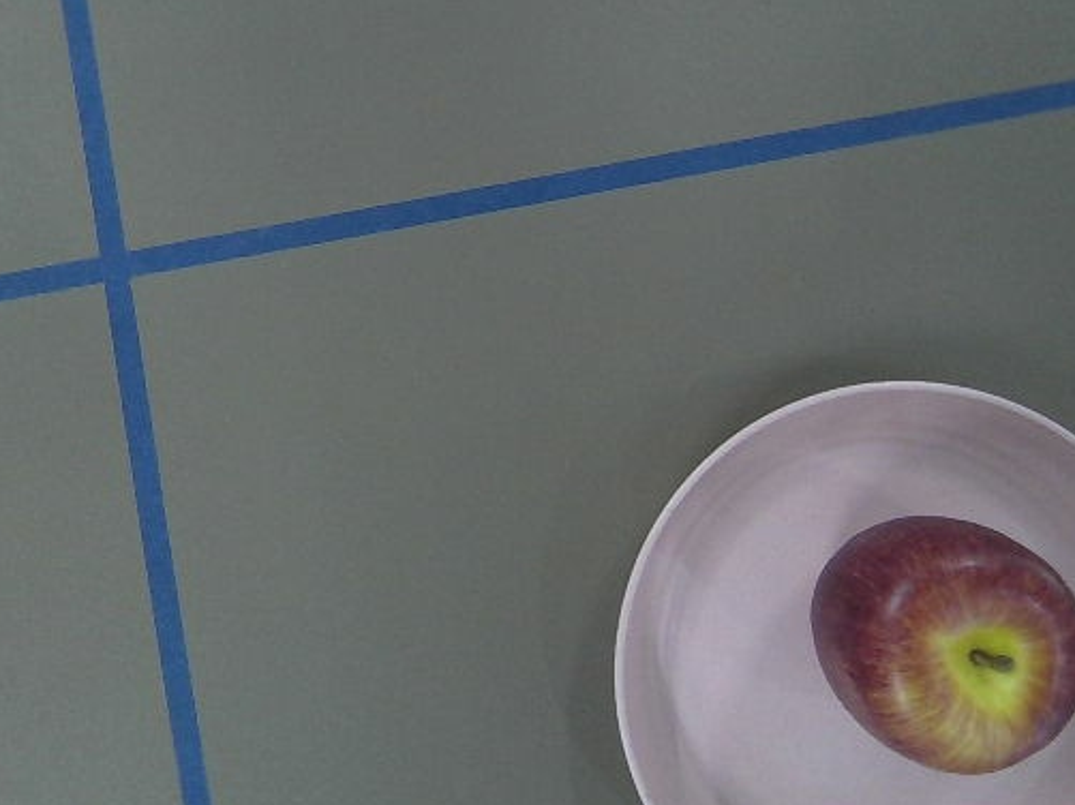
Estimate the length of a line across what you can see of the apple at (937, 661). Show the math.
Real span ≈ 7.2 cm
Edges: (894, 748), (1001, 533)
Apparent span = √((1001 − 894)² + (748 − 533)²) = 240 px
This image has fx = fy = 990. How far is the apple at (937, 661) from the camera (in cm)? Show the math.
Distance from the camera = focal length × real span / apparent span = 990 × 7.2 / 240 = 29.7 cm
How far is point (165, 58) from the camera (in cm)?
38.5
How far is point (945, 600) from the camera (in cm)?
29.2
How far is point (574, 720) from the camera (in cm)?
36.6
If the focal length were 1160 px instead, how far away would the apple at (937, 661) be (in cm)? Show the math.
Distance from the camera = focal length × real span / apparent span = 1160 × 7.2 / 240 = 34.8 cm
